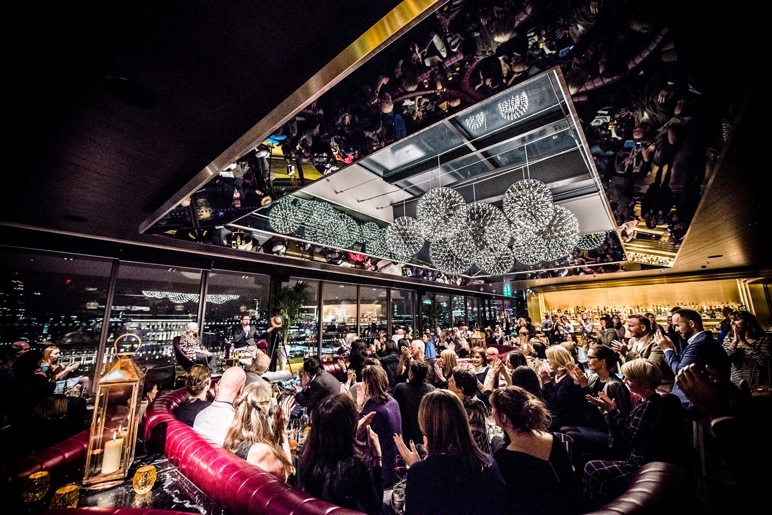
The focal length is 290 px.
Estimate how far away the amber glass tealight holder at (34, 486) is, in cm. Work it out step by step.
Opposite edges: (36, 472), (36, 501)
Actual span ≈ 14.3 cm
Apparent span = 501 - 472 = 29 px
Depth = focal length × actual span / apparent span = 290 × 14.3 / 29 = 143.0 cm
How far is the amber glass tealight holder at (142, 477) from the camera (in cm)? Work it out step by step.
Opposite edges: (144, 465), (144, 493)
Actual span ≈ 15.6 cm
Apparent span = 493 - 465 = 28 px
Depth = focal length × actual span / apparent span = 290 × 15.6 / 28 = 161.6 cm
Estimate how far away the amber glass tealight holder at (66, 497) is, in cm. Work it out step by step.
Opposite edges: (50, 499), (78, 499)
Actual span ≈ 13.5 cm
Apparent span = 78 - 50 = 28 px
Depth = focal length × actual span / apparent span = 290 × 13.5 / 28 = 139.8 cm
